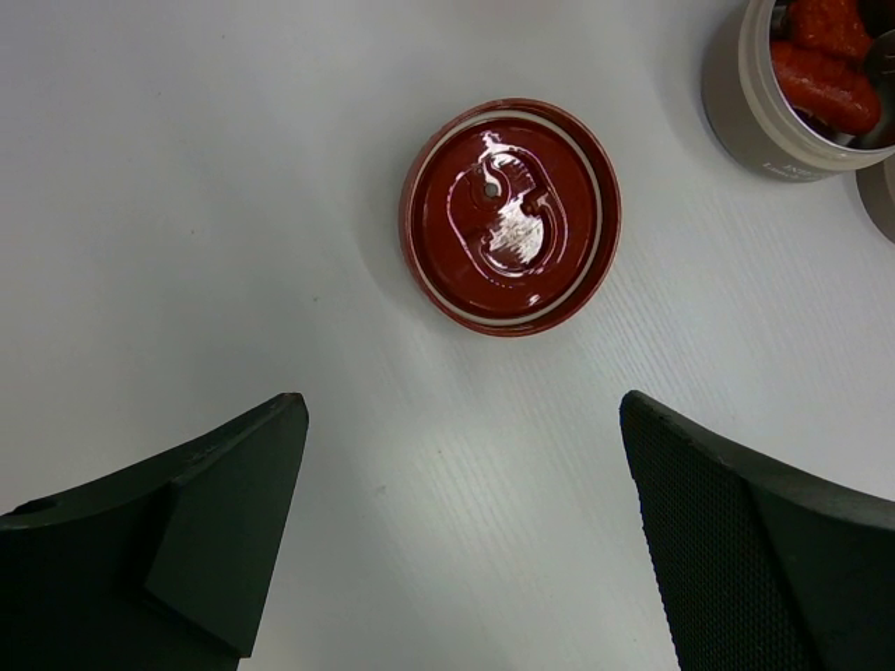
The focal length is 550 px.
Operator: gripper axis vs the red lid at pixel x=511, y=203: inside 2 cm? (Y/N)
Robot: N
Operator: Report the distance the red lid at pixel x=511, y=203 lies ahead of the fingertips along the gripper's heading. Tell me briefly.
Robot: About 15.0 cm along the axis.
